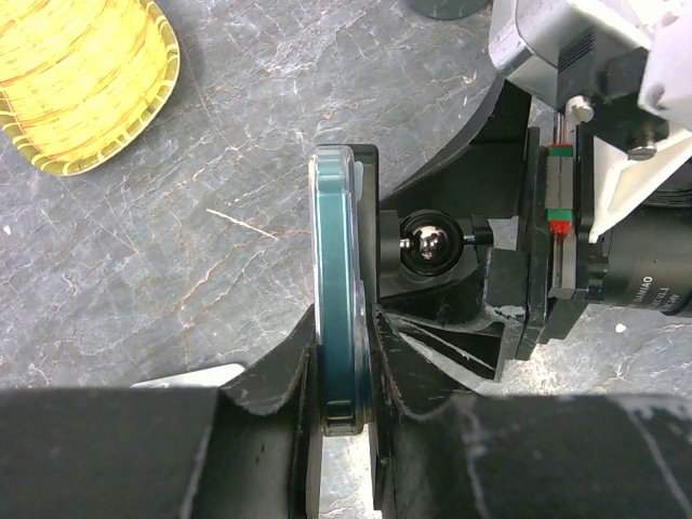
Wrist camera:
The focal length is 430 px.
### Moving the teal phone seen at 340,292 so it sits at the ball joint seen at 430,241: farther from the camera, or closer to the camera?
Farther

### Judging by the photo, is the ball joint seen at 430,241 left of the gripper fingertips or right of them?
Right

